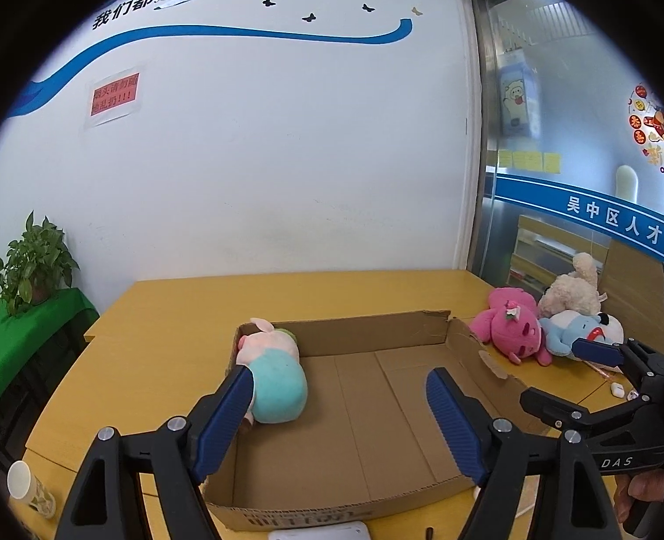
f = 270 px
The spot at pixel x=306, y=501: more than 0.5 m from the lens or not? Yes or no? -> No.
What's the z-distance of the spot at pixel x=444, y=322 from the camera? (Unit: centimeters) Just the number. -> 53.2
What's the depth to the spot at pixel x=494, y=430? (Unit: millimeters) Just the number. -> 66
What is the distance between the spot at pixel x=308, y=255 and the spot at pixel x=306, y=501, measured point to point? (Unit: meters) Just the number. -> 0.780
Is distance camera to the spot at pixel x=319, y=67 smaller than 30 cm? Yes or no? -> No.
